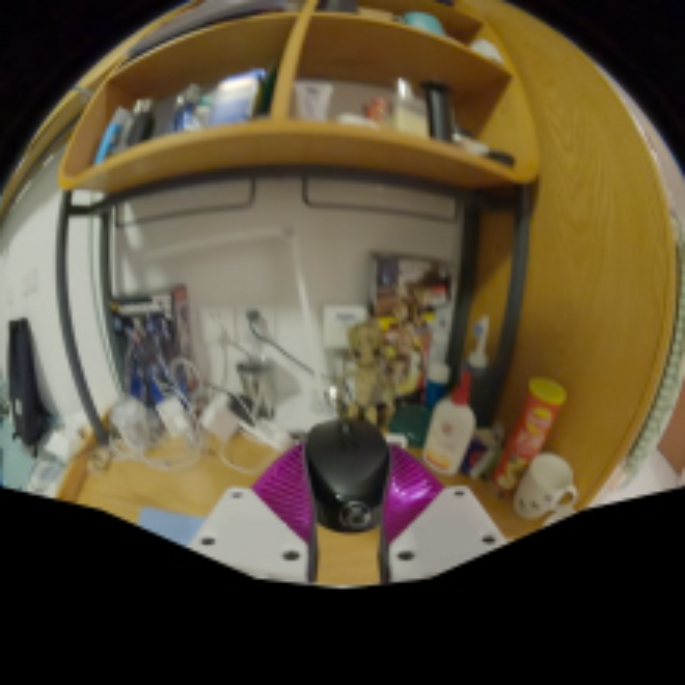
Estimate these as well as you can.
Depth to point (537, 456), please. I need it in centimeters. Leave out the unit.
34.7
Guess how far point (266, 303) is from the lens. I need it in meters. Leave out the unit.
0.587
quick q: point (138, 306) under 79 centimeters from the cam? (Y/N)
Y
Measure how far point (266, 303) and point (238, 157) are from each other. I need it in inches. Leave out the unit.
13.1
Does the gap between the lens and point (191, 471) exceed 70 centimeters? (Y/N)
N
